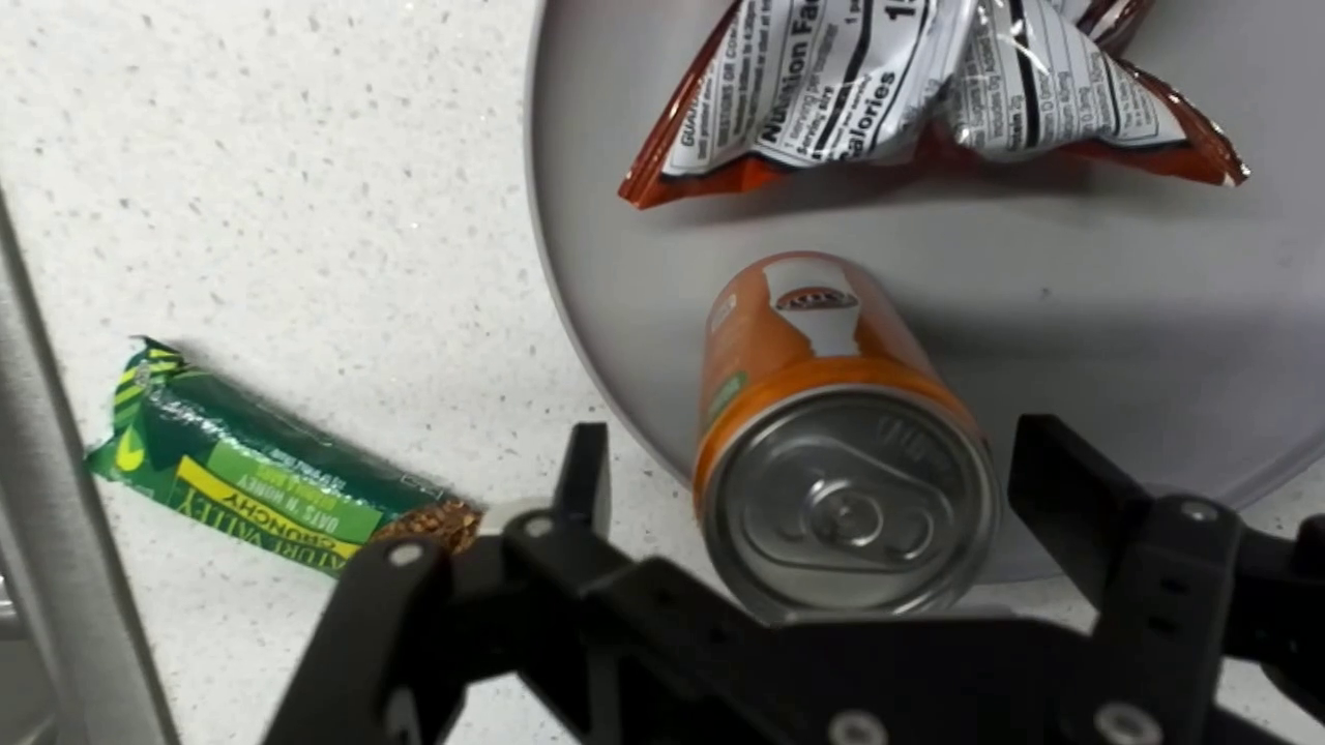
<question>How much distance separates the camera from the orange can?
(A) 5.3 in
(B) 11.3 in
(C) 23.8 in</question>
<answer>A</answer>
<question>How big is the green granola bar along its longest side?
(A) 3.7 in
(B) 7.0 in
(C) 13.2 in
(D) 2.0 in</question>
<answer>A</answer>
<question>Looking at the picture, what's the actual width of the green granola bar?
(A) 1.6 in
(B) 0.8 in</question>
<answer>A</answer>
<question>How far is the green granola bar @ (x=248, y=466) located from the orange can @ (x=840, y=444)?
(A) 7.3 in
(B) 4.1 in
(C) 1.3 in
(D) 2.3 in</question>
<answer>A</answer>
